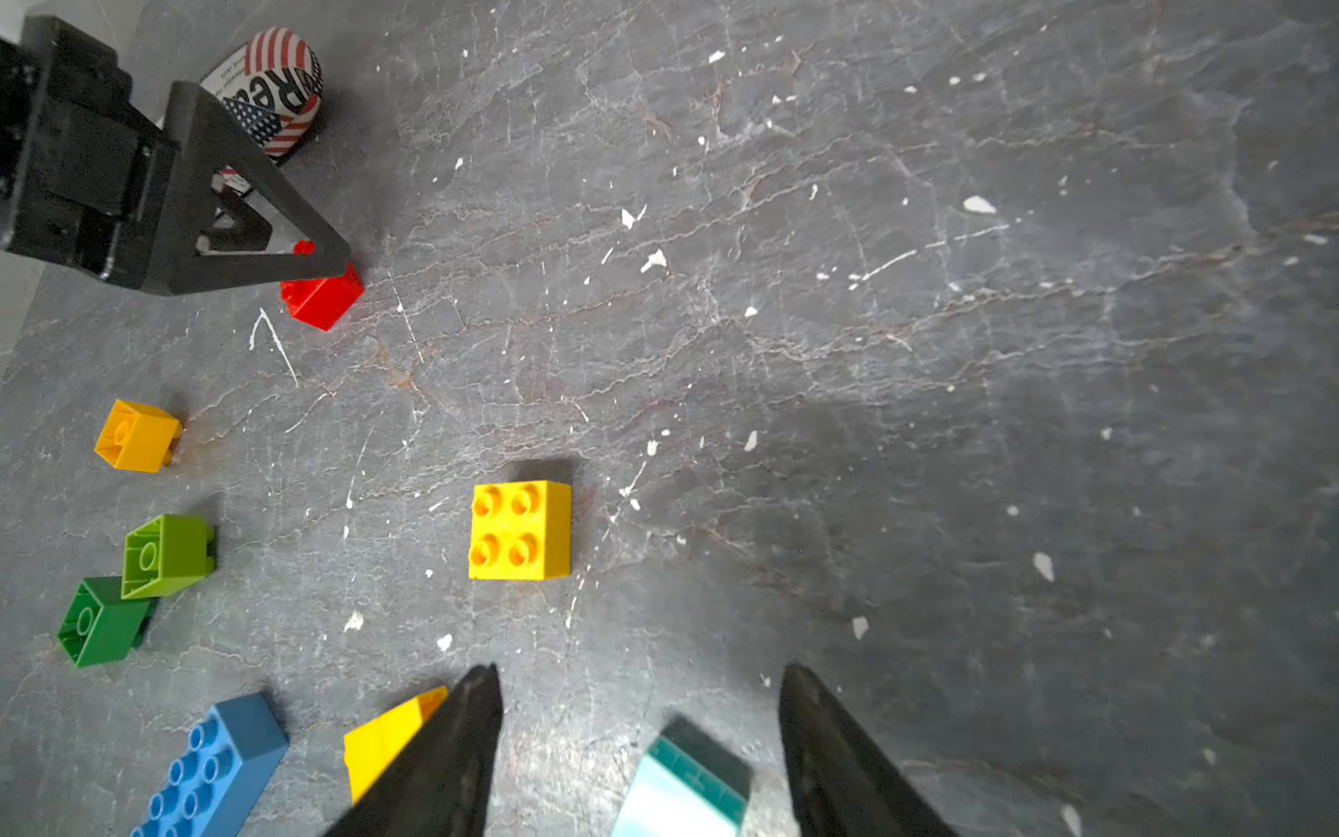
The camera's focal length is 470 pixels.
Give the depth of the yellow square brick at (520, 531) relative to the camera.
About 16.7 centimeters from the camera.
Ignore everything else; how wide is the yellow square brick at (520, 531)?
It measures about 3.6 centimeters.
How far is the light-blue plastic brick at (681, 787) from where the picture was taken?
The camera is 13.7 centimeters from the light-blue plastic brick at (681, 787).
